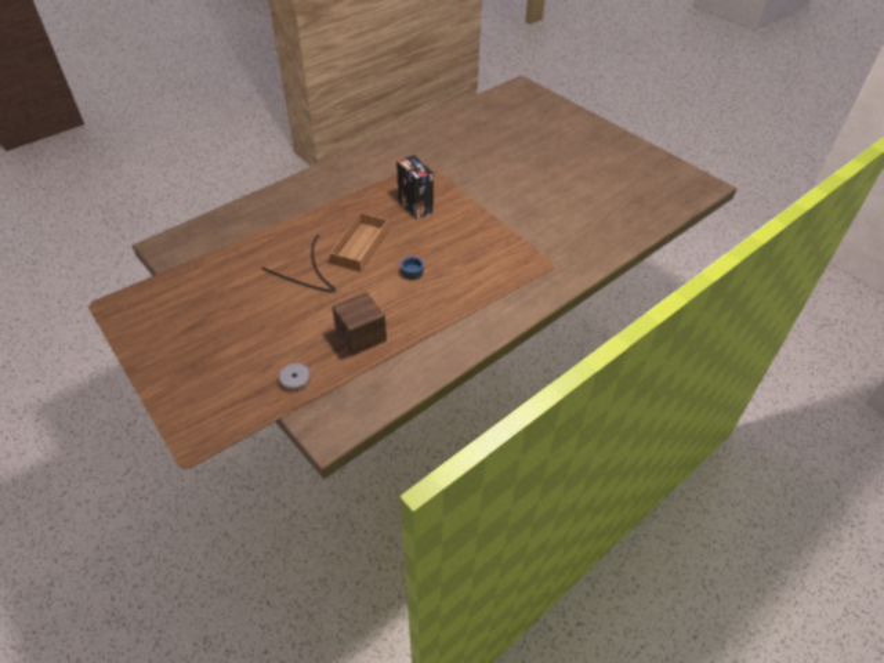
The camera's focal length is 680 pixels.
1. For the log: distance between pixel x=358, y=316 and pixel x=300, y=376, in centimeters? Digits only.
12
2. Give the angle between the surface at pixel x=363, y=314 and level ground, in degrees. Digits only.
1
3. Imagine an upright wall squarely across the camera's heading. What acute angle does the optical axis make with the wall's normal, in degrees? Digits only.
48
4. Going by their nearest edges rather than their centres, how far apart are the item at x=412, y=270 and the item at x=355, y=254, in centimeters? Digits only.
6
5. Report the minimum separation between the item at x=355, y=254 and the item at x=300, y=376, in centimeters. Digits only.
22
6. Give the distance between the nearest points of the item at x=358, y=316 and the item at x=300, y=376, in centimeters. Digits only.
7
